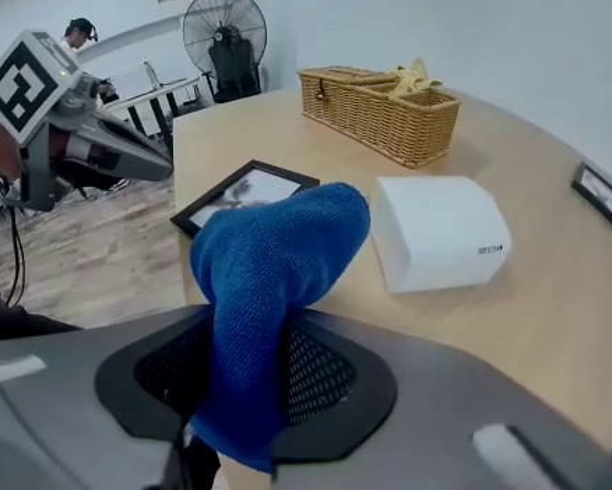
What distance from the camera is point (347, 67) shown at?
1.269ft

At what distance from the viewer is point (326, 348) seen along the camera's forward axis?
76mm

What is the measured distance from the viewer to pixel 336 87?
1.027 feet

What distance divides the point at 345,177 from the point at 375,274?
14.4 centimetres

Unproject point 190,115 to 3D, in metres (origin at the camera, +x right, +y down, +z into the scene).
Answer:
(-0.349, -0.407, 0.513)

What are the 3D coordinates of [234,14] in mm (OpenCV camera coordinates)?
(-523, -2086, 1155)

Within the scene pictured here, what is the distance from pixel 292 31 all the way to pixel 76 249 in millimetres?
2500

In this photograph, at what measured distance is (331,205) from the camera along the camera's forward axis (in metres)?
0.114

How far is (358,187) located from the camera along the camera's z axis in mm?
264

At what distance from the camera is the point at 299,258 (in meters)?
0.102

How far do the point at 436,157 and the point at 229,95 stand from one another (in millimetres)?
2382

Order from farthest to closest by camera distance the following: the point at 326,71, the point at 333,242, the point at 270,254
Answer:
the point at 326,71
the point at 333,242
the point at 270,254

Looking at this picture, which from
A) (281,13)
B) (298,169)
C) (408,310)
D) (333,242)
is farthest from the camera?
(281,13)

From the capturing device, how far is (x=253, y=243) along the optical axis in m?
0.092

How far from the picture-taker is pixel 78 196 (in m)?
1.436

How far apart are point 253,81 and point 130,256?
218.9 cm

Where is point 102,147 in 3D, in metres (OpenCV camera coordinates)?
(-0.167, -0.077, 0.111)

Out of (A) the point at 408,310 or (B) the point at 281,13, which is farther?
(B) the point at 281,13

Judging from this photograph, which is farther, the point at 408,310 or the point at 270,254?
the point at 408,310

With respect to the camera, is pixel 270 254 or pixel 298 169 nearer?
pixel 270 254

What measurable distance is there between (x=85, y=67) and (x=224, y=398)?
3439 millimetres

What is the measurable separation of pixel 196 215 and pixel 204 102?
290.2cm

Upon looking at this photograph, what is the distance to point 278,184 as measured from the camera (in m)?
0.254
